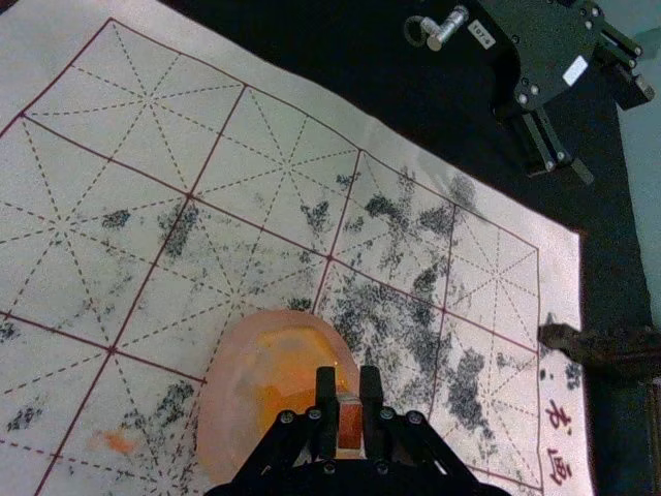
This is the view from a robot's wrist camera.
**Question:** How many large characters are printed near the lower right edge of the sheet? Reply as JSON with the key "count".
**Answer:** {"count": 2}

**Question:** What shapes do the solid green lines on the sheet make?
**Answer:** Squares, but the lines are dark red.

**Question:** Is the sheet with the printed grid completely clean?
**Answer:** No, it has dark smudges all over it.

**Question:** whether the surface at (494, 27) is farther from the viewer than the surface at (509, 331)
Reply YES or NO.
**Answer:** NO.

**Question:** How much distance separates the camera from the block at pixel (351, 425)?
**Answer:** 5.9 in.

